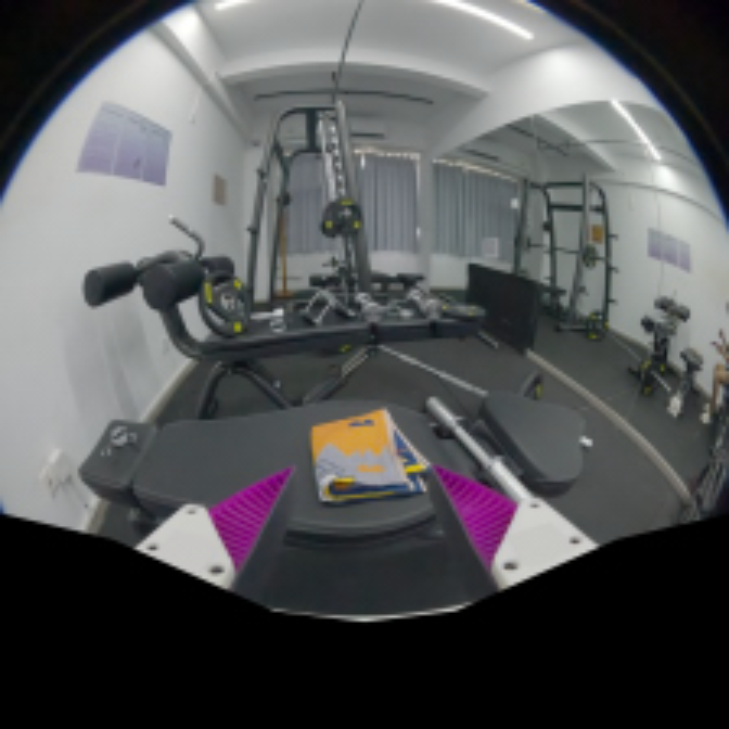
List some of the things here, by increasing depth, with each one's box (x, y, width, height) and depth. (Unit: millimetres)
1. black weight bench: [472, 391, 114, 107]; 546 mm
2. black weight plate: [199, 273, 52, 65]; 949 mm
3. black weight bench: [159, 306, 323, 114]; 969 mm
4. black weight plate: [443, 303, 42, 19]; 1130 mm
5. black weight plate: [322, 199, 39, 39]; 2035 mm
6. black flat panel: [465, 264, 75, 87]; 2467 mm
7. black weight plate: [583, 244, 16, 23]; 2671 mm
8. black weight bench: [309, 273, 114, 20]; 2779 mm
9. gray curtain: [286, 153, 131, 101]; 4139 mm
10. gray curtain: [433, 163, 84, 97]; 4433 mm

